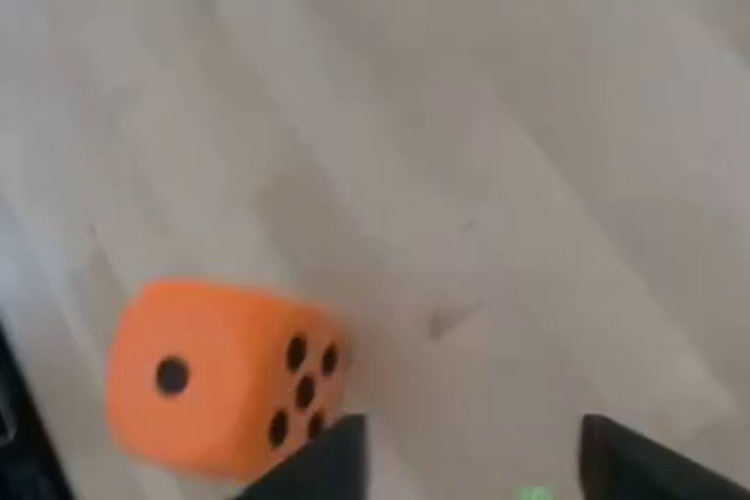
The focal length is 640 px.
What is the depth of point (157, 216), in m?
0.374
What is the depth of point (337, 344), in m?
0.314
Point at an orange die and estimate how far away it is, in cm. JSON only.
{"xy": [226, 365], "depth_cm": 23.9}
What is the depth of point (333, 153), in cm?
34.0
